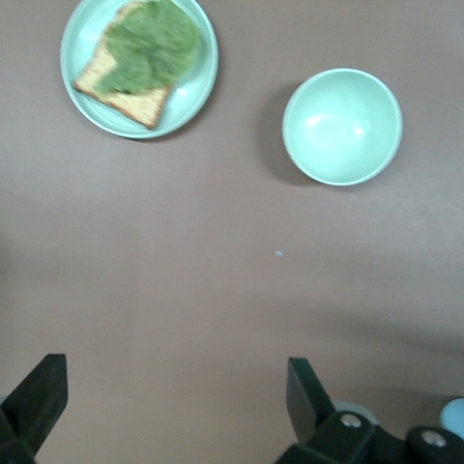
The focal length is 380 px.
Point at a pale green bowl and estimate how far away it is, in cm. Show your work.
Location: (343, 116)
Endpoints: (283, 127), (401, 127)
Apparent size = 401 - 283 = 118 px
Physical size ≈ 13.8 cm
Depth = focal length * physical size / apparent size = 380 * 13.8 / 118 = 44.4 cm
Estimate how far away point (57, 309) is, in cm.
53.6
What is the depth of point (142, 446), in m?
0.55
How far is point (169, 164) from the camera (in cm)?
50.8
